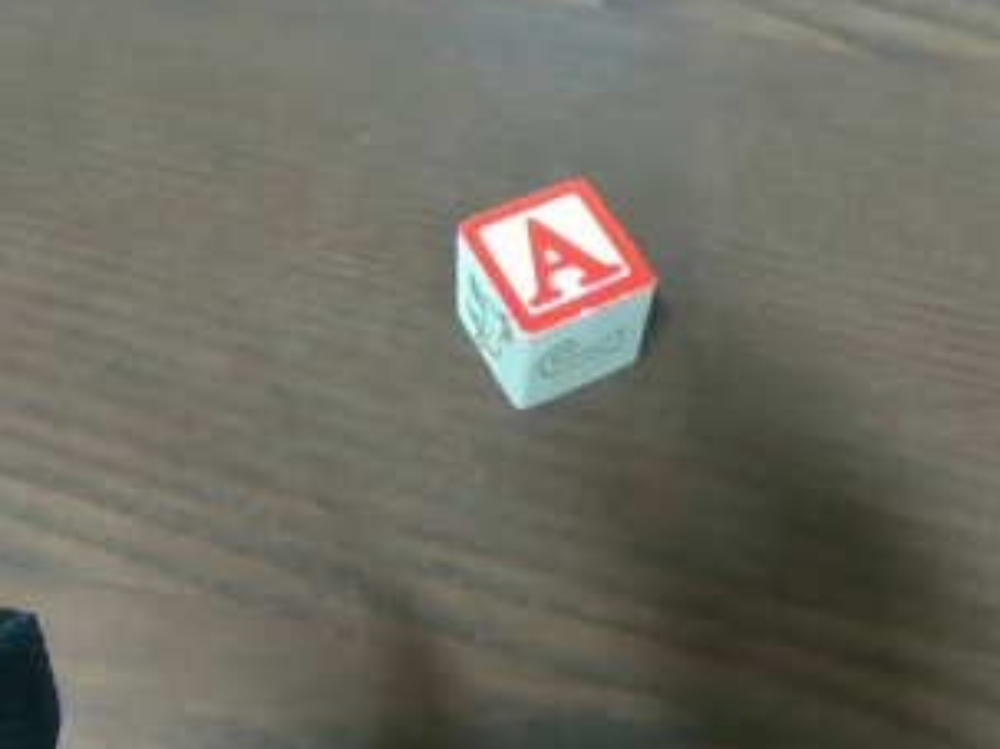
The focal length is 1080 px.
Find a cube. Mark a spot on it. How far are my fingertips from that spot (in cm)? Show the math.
Where the fingertips would meet: at (524, 671), depth ≈ 9.5 cm
Cube: at (552, 295), depth ≈ 20.4 cm
Forward = object depth - fingertip depth = 20.4 - 9.5 = 10.9 cm
Right of the fingertips ≈ 0.4 cm
Down from the fingertips ≈ -3.3 cm
Total distance = sqrt(forward^2 + right^2 + down^2) = sqrt(10.9^2 + 0.4^2 + (-3.3)^2) = 11.4 cm
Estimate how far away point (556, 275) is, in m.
0.21
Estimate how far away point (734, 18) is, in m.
0.30
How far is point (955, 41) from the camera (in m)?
0.30
